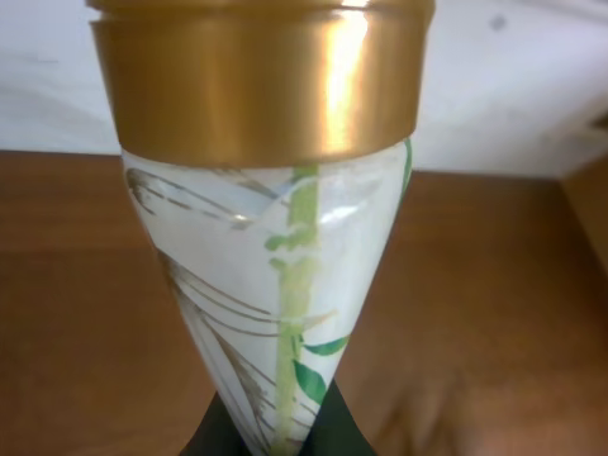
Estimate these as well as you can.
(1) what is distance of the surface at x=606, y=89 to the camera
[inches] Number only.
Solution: 28.5
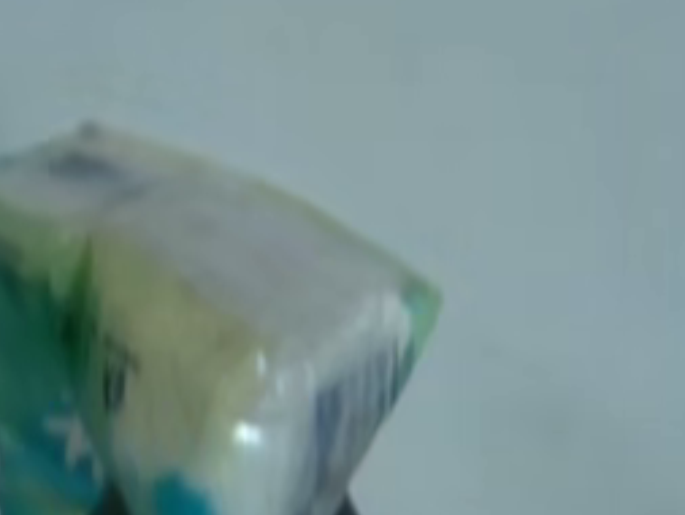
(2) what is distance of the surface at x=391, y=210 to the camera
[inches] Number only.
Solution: 10.4
